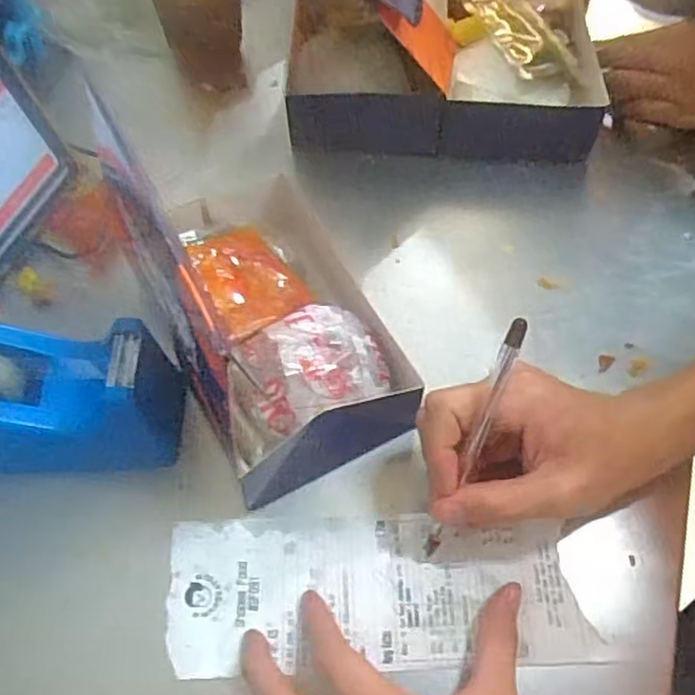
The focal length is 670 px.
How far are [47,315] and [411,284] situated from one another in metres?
0.236

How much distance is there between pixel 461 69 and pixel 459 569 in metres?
0.336

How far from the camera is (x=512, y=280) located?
449 mm

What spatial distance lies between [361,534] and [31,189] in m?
0.308

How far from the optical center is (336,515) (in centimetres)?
36.9

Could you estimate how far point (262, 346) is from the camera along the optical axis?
36.5cm

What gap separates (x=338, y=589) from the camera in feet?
1.153

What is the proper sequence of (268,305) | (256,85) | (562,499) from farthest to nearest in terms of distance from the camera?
(256,85)
(268,305)
(562,499)

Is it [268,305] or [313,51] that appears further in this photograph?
[313,51]

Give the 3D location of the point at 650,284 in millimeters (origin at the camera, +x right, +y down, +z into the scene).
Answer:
(200, -42, 444)

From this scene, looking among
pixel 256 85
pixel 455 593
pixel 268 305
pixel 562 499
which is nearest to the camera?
pixel 562 499

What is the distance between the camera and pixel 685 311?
42.7cm

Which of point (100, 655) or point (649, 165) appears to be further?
point (649, 165)

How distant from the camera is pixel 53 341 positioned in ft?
1.203

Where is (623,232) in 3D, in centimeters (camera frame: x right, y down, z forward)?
(19.0, -8.0, 46.5)

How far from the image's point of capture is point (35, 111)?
43.9cm

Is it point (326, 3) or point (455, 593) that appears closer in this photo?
point (455, 593)

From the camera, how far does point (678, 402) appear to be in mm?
333

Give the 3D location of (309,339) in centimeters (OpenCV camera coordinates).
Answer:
(-2.0, -0.4, 36.0)

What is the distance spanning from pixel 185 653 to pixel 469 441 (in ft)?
0.576

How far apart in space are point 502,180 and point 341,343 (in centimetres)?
21.2

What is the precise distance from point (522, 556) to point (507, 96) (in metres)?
0.302

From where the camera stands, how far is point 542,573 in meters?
0.353
